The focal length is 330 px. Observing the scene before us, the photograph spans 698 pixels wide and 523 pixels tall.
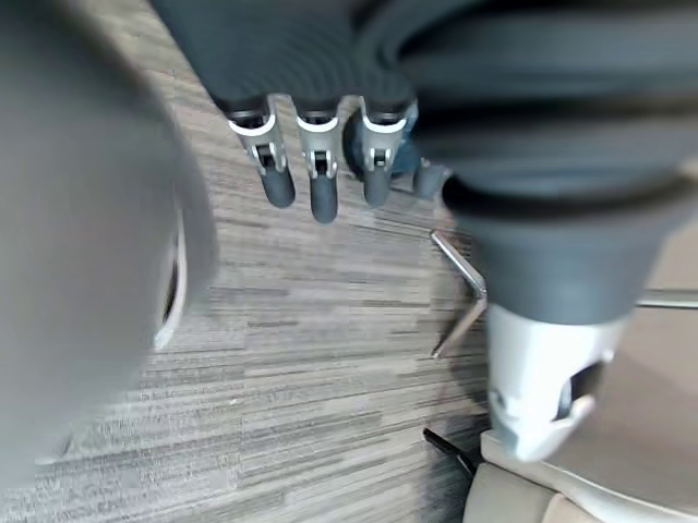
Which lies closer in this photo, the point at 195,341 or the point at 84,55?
the point at 84,55

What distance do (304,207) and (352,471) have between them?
1.891 ft

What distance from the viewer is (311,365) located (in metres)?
0.659

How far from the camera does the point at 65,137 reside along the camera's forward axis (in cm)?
9.5

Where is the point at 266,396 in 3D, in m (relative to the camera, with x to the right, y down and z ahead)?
(-0.172, 0.232, 0.604)

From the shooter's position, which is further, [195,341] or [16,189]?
[195,341]

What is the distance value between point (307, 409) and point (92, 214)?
0.621 m

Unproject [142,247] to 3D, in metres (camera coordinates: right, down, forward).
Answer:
(-0.087, -0.009, 0.131)

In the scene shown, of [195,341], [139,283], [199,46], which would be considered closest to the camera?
[199,46]

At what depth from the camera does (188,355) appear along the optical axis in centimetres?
53.2

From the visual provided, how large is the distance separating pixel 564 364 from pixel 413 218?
30.86 inches

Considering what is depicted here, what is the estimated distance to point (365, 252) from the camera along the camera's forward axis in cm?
73.9

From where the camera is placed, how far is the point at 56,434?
121 mm

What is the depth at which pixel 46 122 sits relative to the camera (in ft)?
0.289

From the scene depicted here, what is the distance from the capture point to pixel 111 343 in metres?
0.127

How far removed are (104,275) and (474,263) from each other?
898mm

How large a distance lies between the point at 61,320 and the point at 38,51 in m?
0.077

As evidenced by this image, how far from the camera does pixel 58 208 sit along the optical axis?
3.70 inches

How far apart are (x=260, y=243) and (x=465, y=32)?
0.605 metres

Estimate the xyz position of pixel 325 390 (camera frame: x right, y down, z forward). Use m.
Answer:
(-0.071, 0.249, 0.677)

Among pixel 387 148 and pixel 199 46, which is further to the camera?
pixel 387 148

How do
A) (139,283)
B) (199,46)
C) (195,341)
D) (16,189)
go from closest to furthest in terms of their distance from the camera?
(199,46), (16,189), (139,283), (195,341)

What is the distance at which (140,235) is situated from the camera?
0.422 feet
